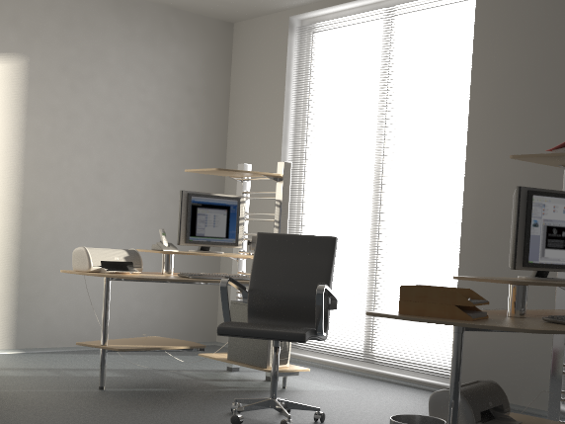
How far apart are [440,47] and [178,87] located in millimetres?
2539

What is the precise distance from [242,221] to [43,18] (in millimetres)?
2383

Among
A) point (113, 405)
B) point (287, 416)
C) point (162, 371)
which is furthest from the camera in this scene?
point (162, 371)

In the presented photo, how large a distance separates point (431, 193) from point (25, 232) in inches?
125

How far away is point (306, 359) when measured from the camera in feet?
23.6

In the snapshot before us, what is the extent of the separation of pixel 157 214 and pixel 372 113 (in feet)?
7.03

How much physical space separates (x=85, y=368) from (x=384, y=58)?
130 inches

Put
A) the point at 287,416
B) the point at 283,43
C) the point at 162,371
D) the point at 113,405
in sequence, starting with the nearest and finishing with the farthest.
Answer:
the point at 287,416
the point at 113,405
the point at 162,371
the point at 283,43

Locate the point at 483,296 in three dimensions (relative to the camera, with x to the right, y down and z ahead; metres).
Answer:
(1.36, 0.57, 5.86)

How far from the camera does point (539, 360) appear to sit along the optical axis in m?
5.49

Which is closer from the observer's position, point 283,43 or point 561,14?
point 561,14

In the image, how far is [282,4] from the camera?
7512mm

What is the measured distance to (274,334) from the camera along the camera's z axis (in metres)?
4.53

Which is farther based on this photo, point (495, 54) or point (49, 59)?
point (49, 59)

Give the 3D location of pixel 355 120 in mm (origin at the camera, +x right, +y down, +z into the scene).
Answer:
(583, -732, 7071)

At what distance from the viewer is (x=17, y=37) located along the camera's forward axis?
694cm

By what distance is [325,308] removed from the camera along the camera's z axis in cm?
496

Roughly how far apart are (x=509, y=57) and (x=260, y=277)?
2.28 metres

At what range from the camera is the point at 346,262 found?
6.99 meters

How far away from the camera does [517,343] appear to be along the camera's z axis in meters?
5.63

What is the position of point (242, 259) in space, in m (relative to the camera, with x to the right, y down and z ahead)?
(-0.30, 0.36, 6.59)

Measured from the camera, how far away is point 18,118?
6.94 meters

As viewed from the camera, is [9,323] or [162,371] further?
[9,323]
